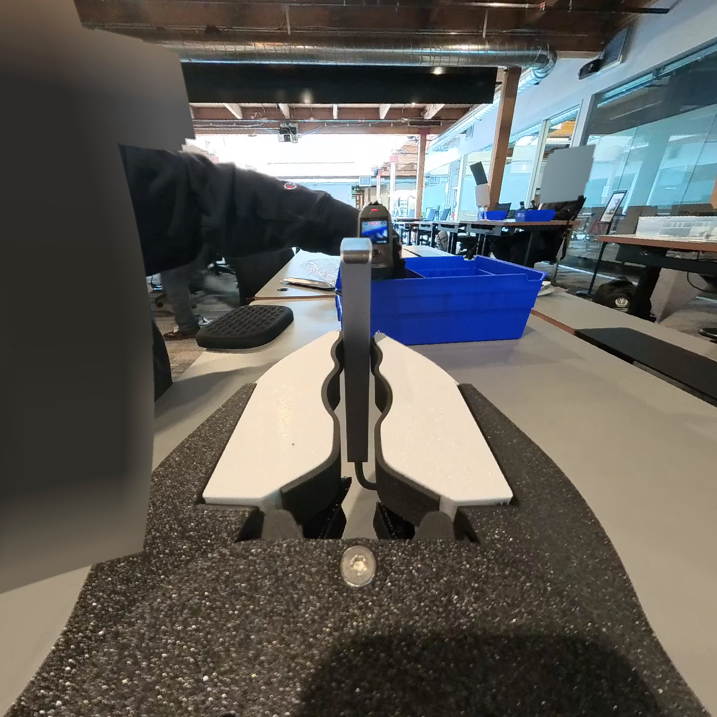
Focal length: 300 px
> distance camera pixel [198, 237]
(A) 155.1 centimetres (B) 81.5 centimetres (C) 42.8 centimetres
(C) 42.8 centimetres
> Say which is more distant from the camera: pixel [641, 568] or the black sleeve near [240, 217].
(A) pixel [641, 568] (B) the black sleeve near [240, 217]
(B) the black sleeve near [240, 217]
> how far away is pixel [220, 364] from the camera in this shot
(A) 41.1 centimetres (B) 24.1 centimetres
(A) 41.1 centimetres
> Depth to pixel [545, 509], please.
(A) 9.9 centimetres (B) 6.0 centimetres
(B) 6.0 centimetres
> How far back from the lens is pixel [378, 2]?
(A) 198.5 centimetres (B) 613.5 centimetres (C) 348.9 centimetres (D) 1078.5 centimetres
(C) 348.9 centimetres
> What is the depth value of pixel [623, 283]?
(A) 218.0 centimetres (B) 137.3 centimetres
(A) 218.0 centimetres
